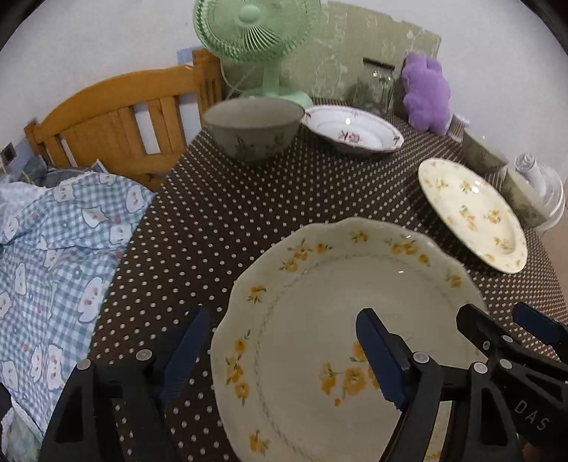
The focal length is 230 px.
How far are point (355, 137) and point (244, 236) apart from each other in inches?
10.38

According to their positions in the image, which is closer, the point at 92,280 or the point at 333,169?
the point at 333,169

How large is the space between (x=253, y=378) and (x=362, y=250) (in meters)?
0.124

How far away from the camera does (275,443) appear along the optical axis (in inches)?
3.46

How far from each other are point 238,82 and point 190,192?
0.382 meters

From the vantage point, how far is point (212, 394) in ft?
0.404

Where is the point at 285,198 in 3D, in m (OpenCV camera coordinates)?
(0.001, -0.036, 0.251)

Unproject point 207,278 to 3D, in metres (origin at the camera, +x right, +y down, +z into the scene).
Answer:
(-0.064, 0.039, 0.183)

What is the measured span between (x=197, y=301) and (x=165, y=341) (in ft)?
0.334

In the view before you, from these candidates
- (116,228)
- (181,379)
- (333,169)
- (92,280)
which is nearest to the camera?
(181,379)

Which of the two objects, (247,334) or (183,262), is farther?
(183,262)

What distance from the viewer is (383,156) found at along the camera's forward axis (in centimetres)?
33.2

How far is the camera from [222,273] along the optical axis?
0.614 feet

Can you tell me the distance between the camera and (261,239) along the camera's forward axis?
0.695 ft

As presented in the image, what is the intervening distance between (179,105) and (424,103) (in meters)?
0.628

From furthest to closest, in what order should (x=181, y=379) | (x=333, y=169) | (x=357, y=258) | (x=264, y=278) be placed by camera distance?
(x=333, y=169)
(x=357, y=258)
(x=264, y=278)
(x=181, y=379)

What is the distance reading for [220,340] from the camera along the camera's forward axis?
117 millimetres

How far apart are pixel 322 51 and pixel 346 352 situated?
1.953 ft

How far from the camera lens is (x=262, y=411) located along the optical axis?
102mm

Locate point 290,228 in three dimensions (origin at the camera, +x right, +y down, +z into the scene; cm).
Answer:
(0.7, -0.3, 22.2)

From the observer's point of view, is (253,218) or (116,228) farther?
(116,228)

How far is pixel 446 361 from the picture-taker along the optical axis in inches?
4.87

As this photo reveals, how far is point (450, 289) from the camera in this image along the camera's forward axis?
5.93 inches
